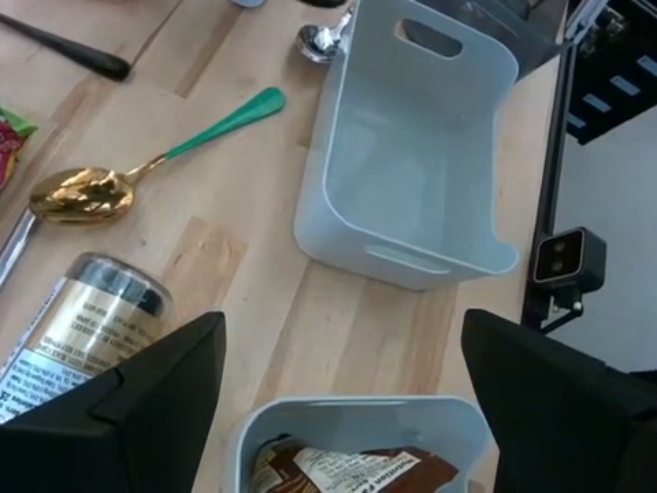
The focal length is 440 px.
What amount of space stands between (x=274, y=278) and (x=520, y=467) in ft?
0.77

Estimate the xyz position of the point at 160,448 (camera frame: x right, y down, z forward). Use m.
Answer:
(-0.027, 0.032, 0.069)

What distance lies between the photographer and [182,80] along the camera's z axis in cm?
32.6

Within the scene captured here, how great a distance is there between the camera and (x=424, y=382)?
1.063 feet

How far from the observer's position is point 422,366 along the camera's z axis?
32.7 cm

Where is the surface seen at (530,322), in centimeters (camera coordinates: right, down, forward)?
(16.7, 6.3, 37.5)

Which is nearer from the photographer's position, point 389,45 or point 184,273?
point 184,273

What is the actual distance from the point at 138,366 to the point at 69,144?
26.3 centimetres

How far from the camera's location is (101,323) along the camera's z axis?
20.6 cm

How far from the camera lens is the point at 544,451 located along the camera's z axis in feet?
0.26

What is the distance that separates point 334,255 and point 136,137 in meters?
0.16

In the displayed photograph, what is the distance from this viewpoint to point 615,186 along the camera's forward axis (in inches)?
72.24

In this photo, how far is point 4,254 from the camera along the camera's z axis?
0.805ft

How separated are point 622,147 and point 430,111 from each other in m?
1.96

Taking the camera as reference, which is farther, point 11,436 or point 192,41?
point 192,41

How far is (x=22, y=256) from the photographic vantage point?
0.25 metres

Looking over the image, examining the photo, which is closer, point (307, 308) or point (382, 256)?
point (382, 256)
